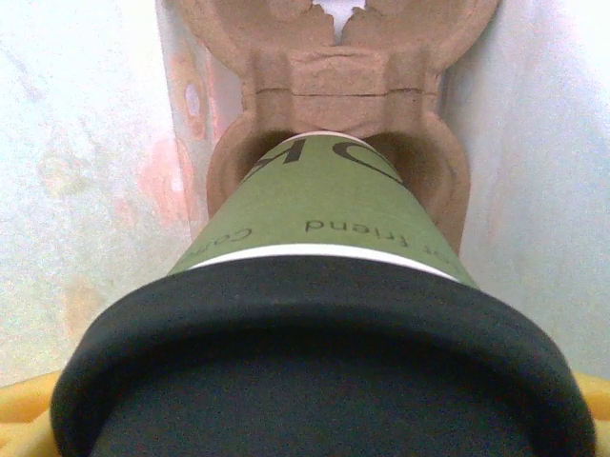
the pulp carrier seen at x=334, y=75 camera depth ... 15.0 cm.
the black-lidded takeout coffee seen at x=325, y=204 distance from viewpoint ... 7.9 cm.
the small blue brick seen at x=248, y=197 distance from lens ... No small blue brick in this image.
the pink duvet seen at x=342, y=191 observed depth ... Not found.
